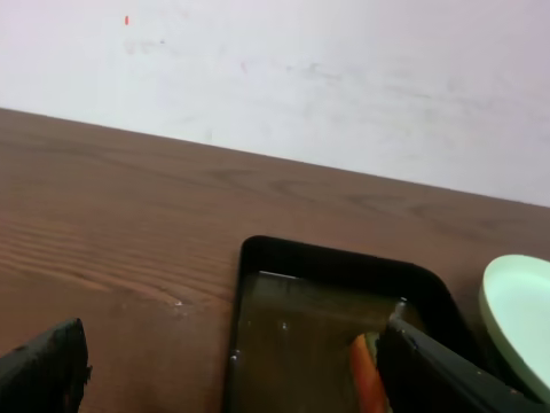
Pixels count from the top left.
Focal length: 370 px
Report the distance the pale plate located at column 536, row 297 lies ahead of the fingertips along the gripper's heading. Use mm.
211
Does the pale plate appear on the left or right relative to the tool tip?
right
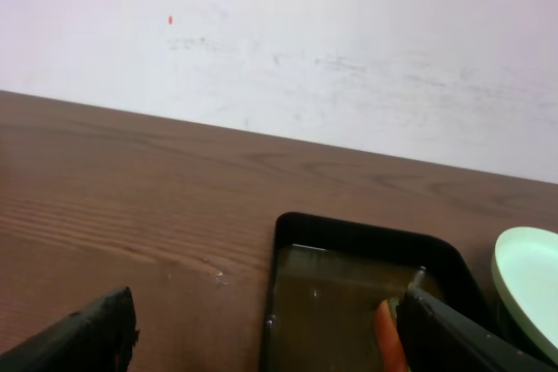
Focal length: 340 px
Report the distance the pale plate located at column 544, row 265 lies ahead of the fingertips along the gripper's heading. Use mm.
211
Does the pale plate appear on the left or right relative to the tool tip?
right
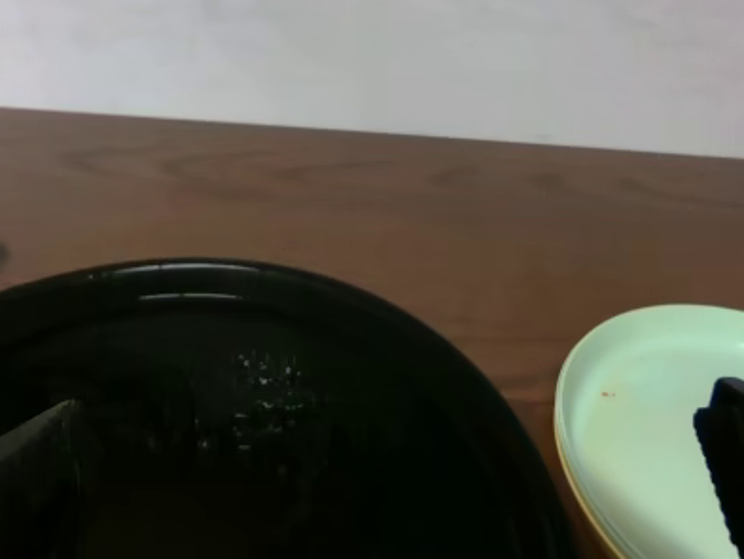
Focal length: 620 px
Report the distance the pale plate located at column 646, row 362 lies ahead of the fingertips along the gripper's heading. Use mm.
196
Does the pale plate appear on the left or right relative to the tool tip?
right
